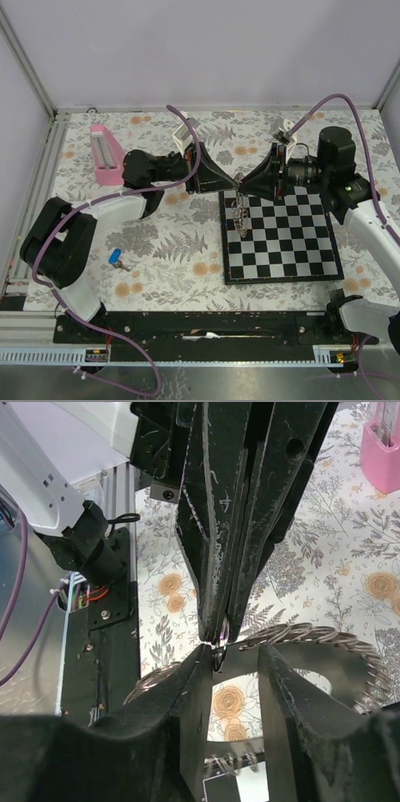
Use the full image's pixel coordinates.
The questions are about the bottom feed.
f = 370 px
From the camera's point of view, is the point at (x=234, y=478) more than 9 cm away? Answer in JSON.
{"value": true}
